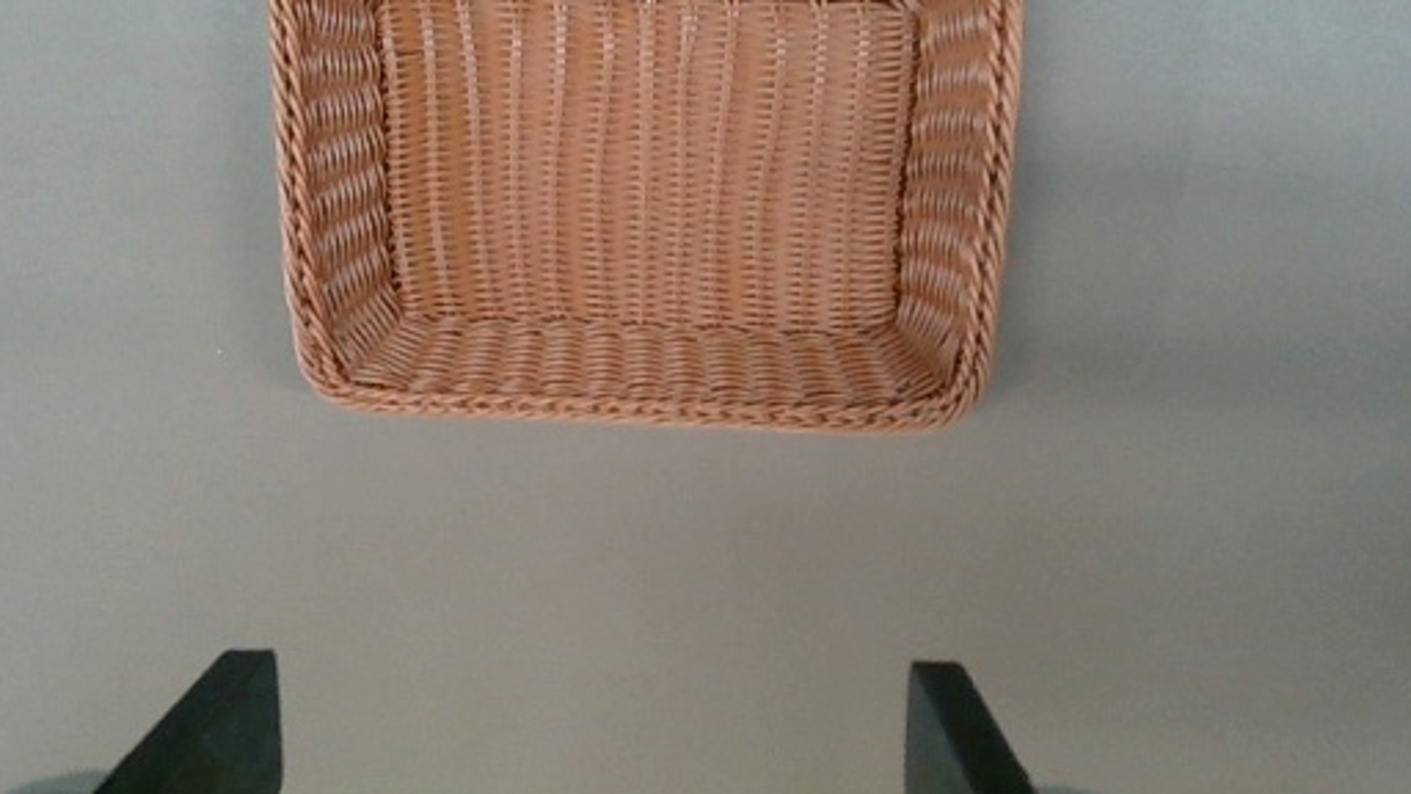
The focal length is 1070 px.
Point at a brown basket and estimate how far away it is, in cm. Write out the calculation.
Location: (657, 164)
Edge pixels: (278, 149), (1005, 175)
Size in pixels = √((1005 − 278)² + (175 − 149)²) = 727 px
Real size ≈ 34.4 cm
Depth = focal length × real size ÷ size in pixels = 1070 × 34.4 ÷ 727 = 50.6 cm
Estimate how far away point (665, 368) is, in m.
0.56
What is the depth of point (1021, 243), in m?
0.57
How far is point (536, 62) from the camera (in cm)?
54.9
